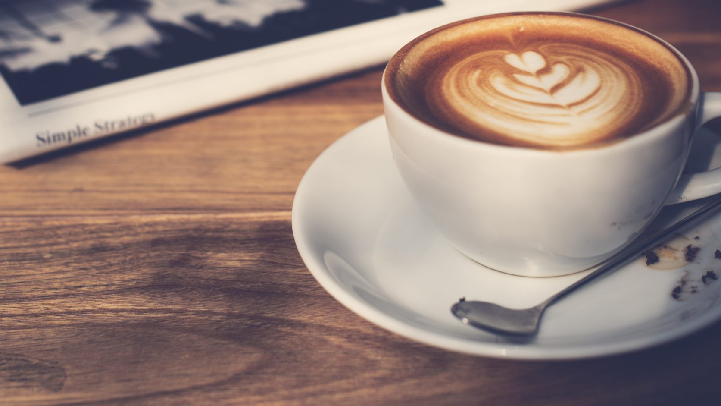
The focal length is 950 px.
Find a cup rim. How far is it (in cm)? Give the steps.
Location: (544, 152)
Edges: (383, 90), (696, 99)
Span in pixels = √((696 - 383)² + (99 - 90)²) = 313 px
True span ≈ 9.3 cm
Depth = focal length · true span / span in pixels = 950 · 9.3 / 313 = 28.2 cm
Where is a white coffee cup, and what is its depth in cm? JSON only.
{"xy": [560, 183], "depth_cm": 27.5}
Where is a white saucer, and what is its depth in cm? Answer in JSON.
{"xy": [435, 272], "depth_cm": 31.4}
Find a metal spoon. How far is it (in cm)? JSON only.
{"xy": [533, 313], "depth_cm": 28.4}
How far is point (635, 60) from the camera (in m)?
0.322
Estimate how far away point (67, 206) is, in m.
0.372
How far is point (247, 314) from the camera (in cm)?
30.5
